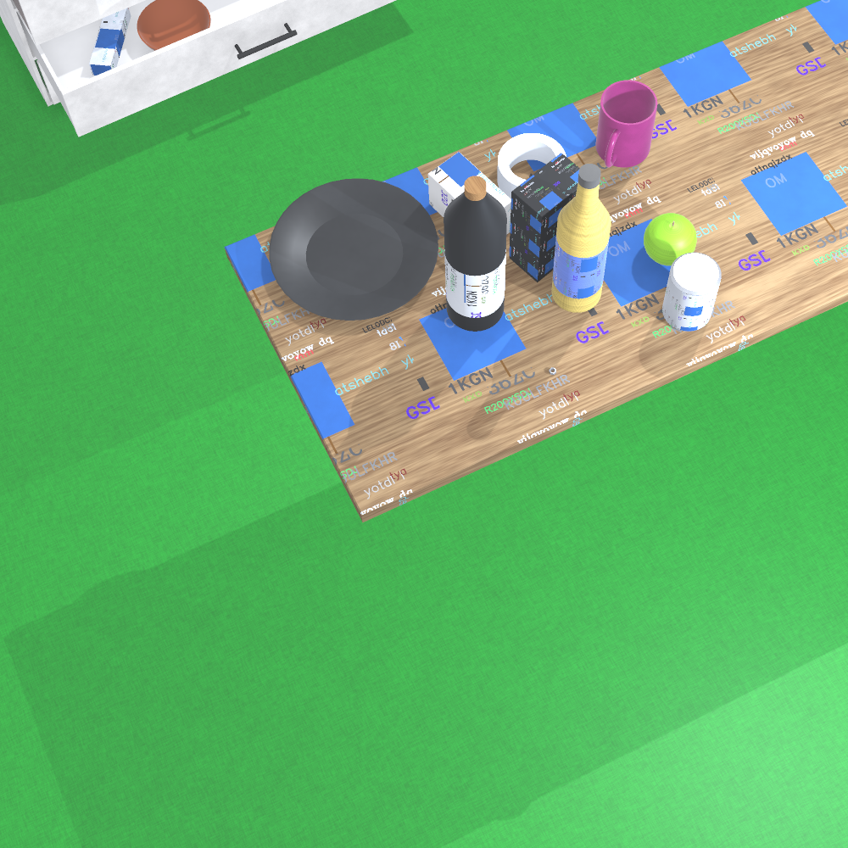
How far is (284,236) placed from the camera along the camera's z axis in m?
2.330

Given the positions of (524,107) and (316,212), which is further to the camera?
(524,107)

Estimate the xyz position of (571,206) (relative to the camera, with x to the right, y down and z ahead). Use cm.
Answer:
(20.5, -30.3, 208.5)

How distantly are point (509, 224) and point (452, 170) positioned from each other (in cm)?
12.1

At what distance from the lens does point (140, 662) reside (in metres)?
2.748

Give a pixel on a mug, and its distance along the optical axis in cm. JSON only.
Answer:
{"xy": [626, 136], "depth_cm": 231.9}

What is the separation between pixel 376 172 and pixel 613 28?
26.02 inches

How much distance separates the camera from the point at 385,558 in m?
2.827

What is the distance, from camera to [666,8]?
342.1 cm

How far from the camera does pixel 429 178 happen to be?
2.302 meters

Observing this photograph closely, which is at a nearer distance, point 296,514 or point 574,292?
point 574,292

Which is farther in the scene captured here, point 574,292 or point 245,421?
point 245,421

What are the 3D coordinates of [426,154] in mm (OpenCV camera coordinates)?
(6, -586, 3253)

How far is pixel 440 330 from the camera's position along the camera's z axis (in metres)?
2.262

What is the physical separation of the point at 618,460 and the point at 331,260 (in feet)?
2.785

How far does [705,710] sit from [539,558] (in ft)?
1.350

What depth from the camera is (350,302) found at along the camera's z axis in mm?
2279

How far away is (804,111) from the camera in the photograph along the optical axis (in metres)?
2.428
